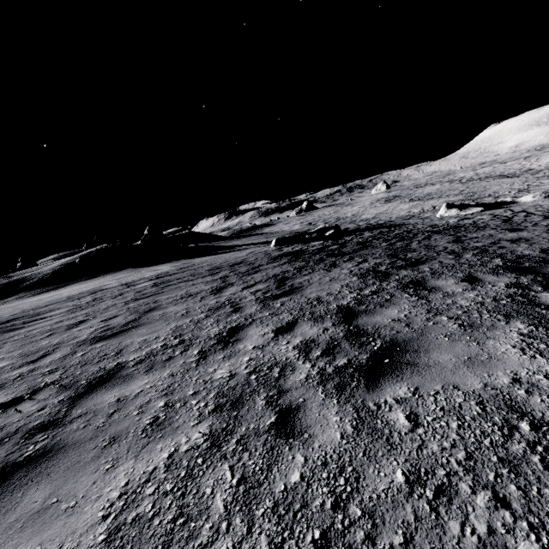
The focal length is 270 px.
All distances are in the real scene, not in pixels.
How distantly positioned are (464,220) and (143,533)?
23359 mm

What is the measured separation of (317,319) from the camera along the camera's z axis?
16.6ft

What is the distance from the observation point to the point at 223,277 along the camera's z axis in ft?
37.9

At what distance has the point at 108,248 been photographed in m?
29.6

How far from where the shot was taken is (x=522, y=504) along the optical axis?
5.25ft

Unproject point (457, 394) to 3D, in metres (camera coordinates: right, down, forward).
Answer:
(1.72, 1.12, 2.57)

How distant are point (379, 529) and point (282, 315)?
4085 millimetres

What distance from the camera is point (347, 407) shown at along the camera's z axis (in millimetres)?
2654

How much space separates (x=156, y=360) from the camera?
14.8ft

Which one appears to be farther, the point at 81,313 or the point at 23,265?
the point at 23,265

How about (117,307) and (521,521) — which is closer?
(521,521)

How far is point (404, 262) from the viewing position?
337 inches

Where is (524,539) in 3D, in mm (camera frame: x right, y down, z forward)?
(1318, 1395, 1447)

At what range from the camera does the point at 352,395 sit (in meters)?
2.81

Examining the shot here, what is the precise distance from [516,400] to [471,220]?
776 inches

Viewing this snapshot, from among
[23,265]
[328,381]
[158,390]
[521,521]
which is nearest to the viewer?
[521,521]

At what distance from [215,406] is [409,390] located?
2.05 metres

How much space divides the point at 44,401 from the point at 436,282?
727cm

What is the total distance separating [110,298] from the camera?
1183 cm

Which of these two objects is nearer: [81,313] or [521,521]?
[521,521]

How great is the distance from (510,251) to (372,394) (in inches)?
301

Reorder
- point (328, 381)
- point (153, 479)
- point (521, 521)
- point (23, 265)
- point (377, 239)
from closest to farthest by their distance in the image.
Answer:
point (521, 521) → point (153, 479) → point (328, 381) → point (377, 239) → point (23, 265)

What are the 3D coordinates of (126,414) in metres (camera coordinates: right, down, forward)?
(-1.72, 1.63, 3.19)
